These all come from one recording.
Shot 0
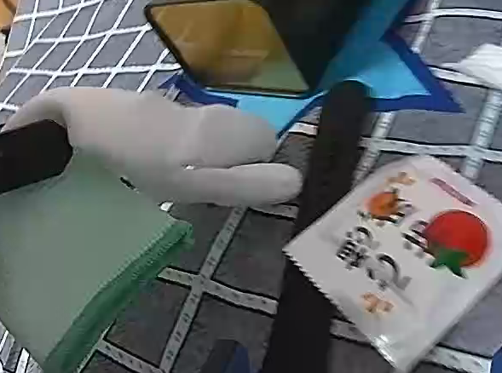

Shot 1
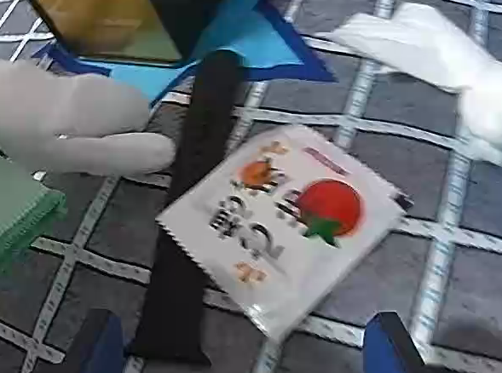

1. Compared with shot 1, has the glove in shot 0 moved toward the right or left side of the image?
right
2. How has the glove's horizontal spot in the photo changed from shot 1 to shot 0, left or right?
right
